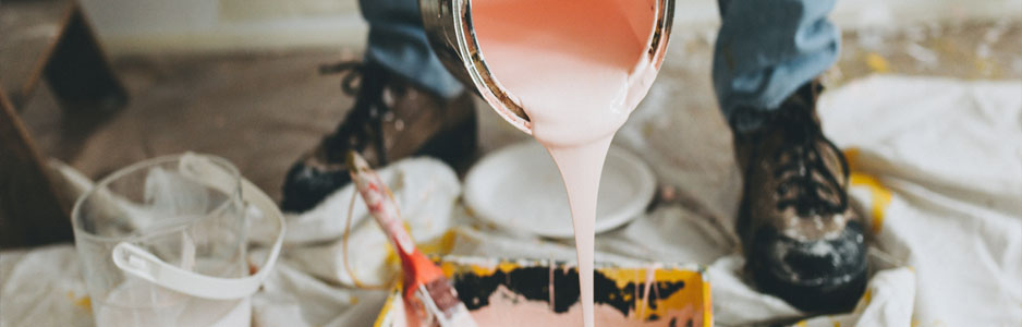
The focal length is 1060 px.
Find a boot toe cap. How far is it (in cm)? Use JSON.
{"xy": [811, 268], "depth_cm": 103.2}
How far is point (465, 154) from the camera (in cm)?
141.3
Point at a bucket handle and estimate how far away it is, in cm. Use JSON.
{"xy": [197, 280], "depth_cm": 95.9}
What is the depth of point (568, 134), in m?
0.912
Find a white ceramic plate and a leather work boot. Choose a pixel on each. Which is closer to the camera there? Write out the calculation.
White ceramic plate: at (544, 194), depth ~ 128.7 cm
Leather work boot: at (800, 210), depth ~ 107.2 cm
Compare the depths: 107.2 < 128.7
Closer to the camera: leather work boot
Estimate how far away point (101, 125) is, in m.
1.582
